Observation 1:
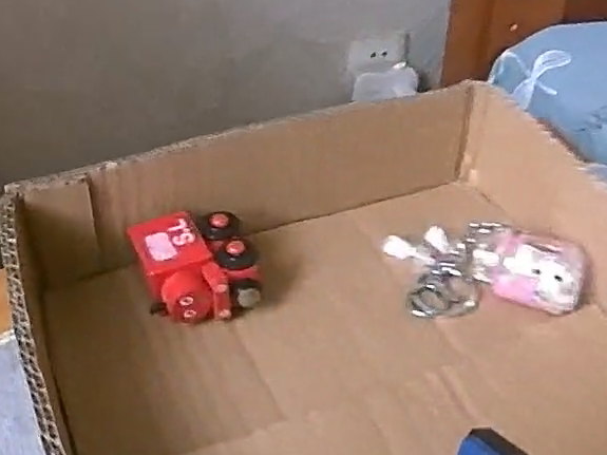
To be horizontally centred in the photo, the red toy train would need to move right.
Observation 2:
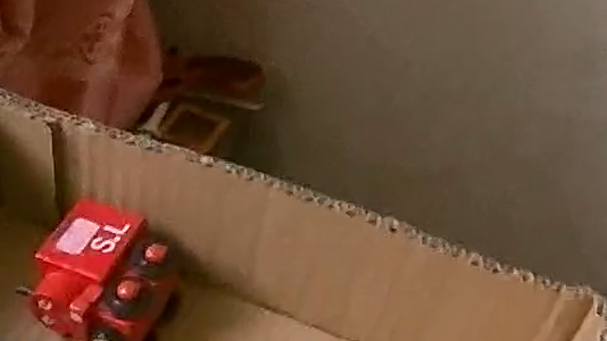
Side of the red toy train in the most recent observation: left.
